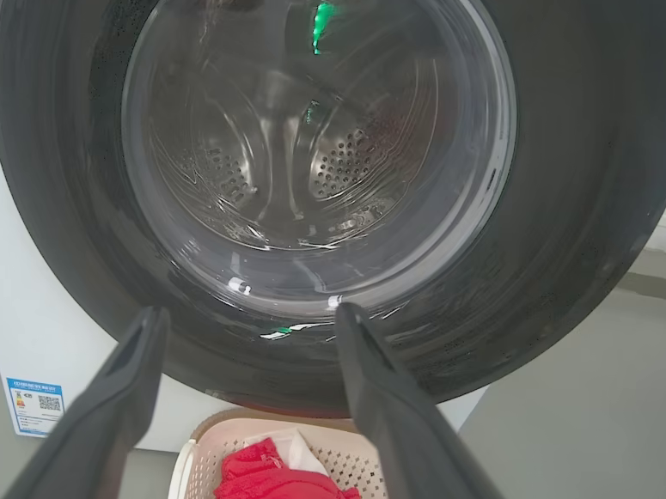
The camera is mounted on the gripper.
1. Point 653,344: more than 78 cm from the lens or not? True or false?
True.
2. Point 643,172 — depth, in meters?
0.350 m.
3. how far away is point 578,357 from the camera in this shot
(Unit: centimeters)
124.4 cm.
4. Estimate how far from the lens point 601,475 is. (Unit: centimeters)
87.7 cm.
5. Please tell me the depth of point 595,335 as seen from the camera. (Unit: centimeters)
138.5 cm.
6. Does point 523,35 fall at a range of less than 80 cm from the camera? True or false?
True.
